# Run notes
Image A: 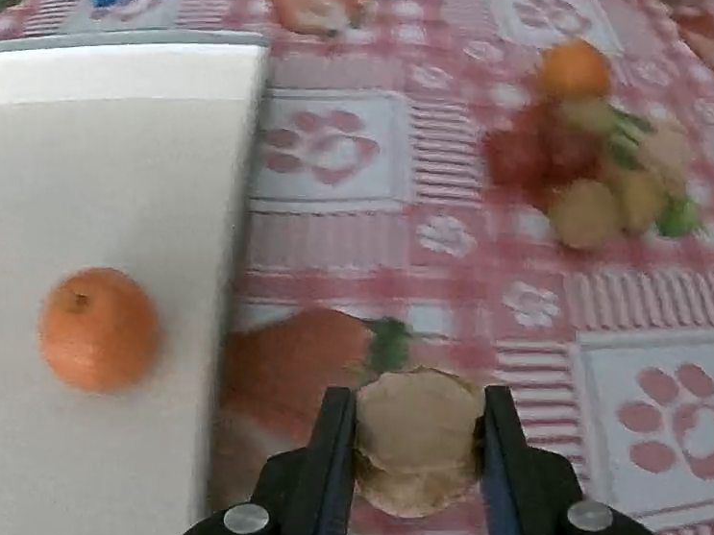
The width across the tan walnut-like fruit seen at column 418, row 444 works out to 0.9 in.
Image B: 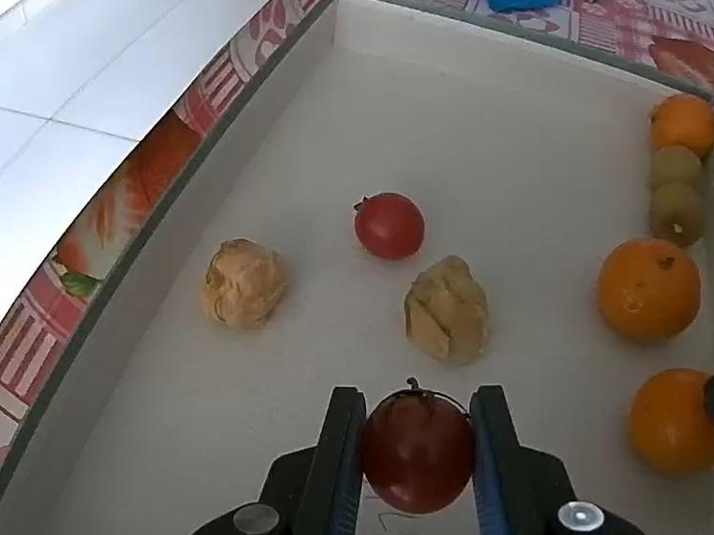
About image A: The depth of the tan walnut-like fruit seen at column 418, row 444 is 4.1 in.
